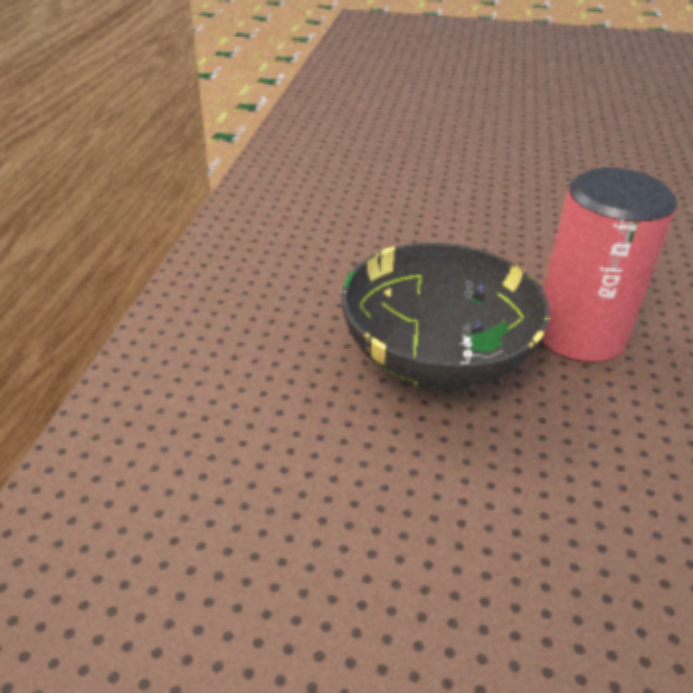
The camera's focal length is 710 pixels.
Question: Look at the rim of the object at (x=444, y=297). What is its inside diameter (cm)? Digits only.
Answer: 13

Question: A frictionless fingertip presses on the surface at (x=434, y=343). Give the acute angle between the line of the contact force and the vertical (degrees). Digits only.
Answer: 0

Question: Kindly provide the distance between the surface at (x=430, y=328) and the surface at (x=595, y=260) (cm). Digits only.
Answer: 13

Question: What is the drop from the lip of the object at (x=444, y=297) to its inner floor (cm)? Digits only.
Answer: 5

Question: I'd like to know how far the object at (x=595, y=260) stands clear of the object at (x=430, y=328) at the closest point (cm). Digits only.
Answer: 1

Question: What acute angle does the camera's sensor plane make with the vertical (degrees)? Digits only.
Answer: 40

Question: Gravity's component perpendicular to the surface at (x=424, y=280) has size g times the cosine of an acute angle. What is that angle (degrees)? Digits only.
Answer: 57

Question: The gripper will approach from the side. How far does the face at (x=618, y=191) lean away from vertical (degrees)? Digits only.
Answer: 90

